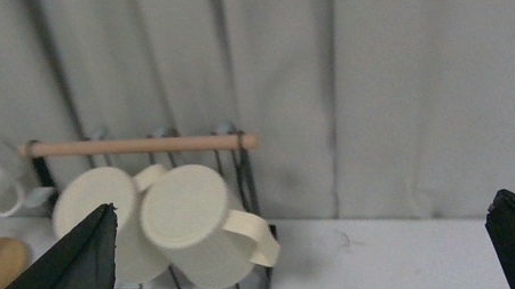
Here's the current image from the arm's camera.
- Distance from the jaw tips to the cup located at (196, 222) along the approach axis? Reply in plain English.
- The remaining forward travel before the fingers are even with the cup located at (196, 222) is 0.181 meters.
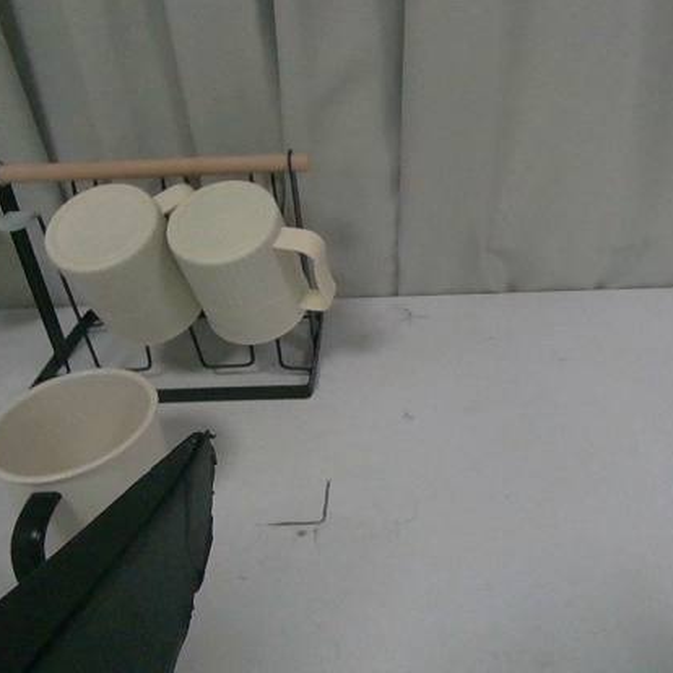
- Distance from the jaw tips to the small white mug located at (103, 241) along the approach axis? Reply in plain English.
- The remaining forward travel before the fingers are even with the small white mug located at (103, 241) is 0.295 meters.
